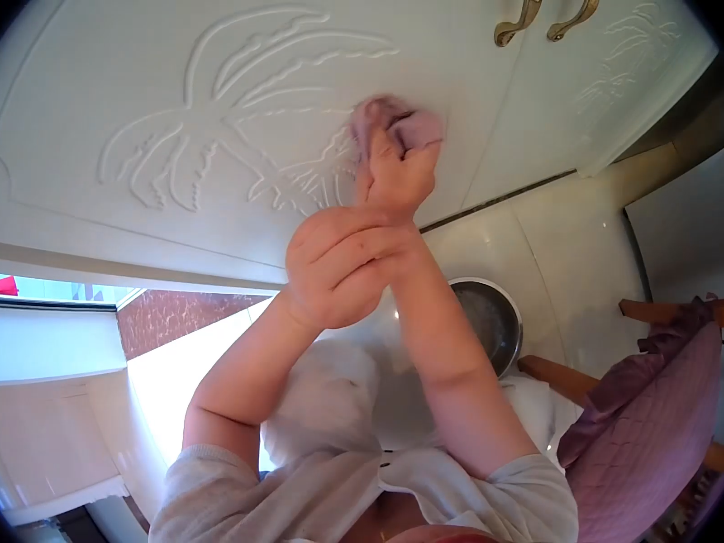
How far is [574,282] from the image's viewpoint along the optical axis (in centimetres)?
60.4

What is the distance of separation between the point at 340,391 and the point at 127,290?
1.172m

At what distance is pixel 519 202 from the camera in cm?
65.2

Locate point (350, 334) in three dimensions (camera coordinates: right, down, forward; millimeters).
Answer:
(-24, 132, 577)

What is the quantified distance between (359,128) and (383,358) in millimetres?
589

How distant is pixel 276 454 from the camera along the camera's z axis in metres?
0.331

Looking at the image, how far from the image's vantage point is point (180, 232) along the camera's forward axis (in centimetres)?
25.8

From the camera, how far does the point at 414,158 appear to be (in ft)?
0.675

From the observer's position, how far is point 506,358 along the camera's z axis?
0.540 metres

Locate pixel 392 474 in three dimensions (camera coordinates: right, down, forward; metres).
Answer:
(0.034, 0.215, 0.238)

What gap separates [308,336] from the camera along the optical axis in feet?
0.838

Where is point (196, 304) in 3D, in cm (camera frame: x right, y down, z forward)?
(-55.2, 10.9, 80.9)

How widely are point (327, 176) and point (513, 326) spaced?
21.61 inches

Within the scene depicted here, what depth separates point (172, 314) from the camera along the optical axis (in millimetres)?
834

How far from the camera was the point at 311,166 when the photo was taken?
0.787ft
